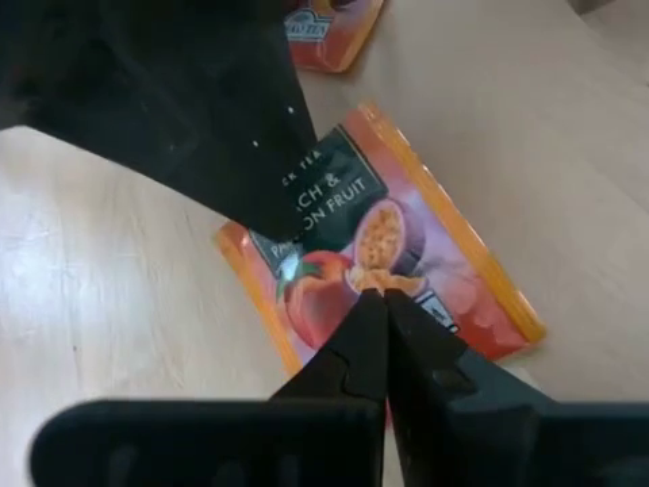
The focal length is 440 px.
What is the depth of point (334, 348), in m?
0.074
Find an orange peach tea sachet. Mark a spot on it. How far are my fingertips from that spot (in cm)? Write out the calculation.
Where the fingertips would meet: pixel (385, 316), depth ~ 10.9 cm
Orange peach tea sachet: pixel (390, 238), depth ~ 11.8 cm
Ahead = object depth - fingertip depth = 11.8 - 10.9 = 0.9 cm
Right of the fingertips ~ 0.2 cm
Down from the fingertips ~ -1.9 cm
Total distance = sqrt(ahead**2 + right**2 + down**2) = sqrt(0.9**2 + 0.2**2 + (-1.9)**2) = 2.1 cm
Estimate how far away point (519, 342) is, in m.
0.102
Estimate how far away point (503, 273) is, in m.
0.108
